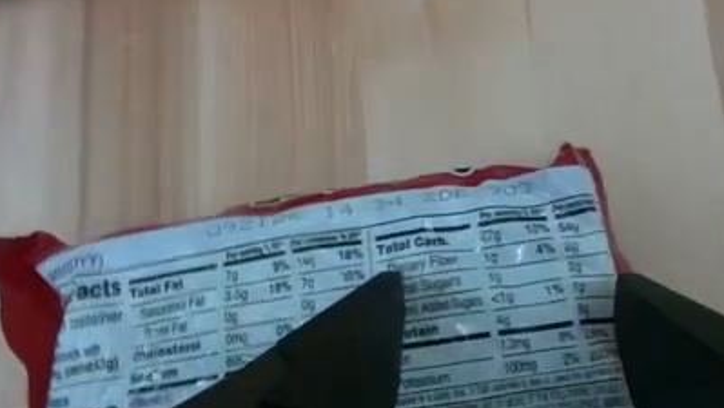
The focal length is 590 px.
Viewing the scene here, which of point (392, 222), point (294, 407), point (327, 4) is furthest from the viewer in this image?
point (327, 4)

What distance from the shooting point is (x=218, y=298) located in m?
0.129

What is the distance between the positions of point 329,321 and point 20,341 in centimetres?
9.5

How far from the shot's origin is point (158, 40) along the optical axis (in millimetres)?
160

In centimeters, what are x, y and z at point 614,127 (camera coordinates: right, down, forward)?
(5.8, -1.8, 12.9)

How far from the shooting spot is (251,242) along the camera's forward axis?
5.13 inches

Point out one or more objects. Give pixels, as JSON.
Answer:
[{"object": "red Maruchan packet", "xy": [264, 300]}]

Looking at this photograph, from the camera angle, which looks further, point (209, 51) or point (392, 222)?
point (209, 51)

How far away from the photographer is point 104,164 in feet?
0.531

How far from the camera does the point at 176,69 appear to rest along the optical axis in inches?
6.24

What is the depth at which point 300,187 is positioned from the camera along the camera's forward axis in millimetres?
149

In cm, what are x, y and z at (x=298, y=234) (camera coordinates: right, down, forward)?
(-1.3, 0.6, 12.8)

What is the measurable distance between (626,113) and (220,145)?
10.0 cm

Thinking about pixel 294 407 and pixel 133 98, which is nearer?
pixel 294 407

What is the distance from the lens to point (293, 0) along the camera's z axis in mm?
152

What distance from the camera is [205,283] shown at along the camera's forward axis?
0.131 metres

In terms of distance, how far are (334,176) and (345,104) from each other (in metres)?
0.018

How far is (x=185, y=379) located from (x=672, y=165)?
115 millimetres
